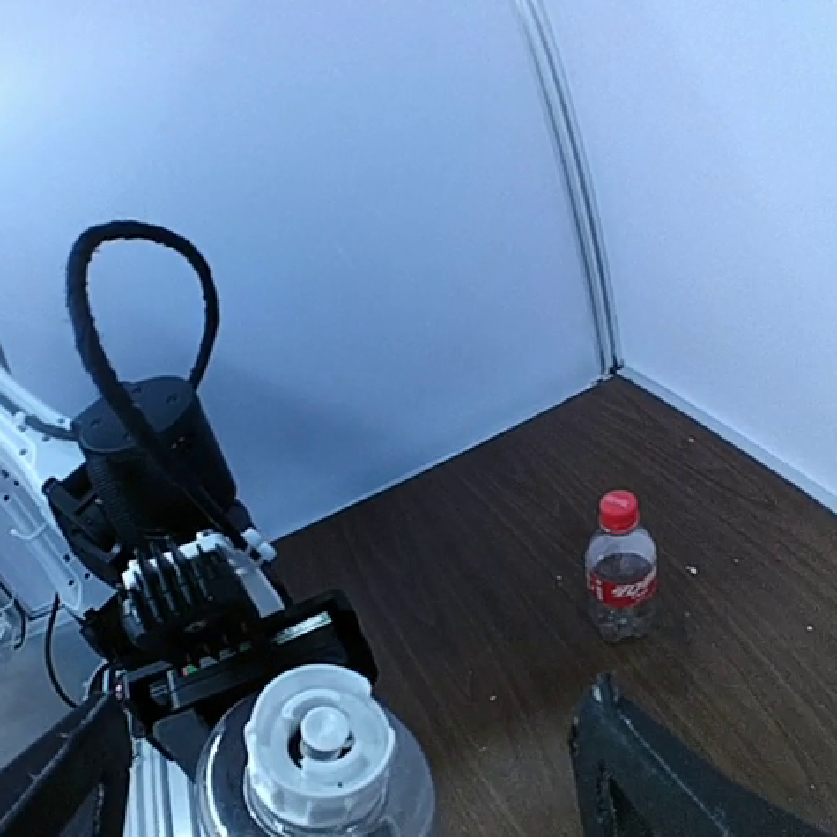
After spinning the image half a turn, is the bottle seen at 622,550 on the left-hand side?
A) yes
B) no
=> A) yes
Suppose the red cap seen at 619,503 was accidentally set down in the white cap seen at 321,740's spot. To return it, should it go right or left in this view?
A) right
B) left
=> A) right
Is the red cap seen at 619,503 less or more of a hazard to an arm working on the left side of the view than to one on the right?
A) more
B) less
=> B) less
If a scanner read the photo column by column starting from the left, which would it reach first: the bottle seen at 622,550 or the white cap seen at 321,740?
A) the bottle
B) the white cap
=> B) the white cap
